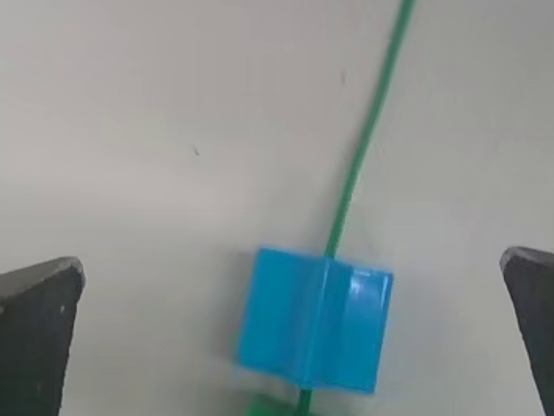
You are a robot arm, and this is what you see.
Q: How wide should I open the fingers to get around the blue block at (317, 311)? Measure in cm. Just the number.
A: 3.1
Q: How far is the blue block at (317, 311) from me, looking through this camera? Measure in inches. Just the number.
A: 5.3
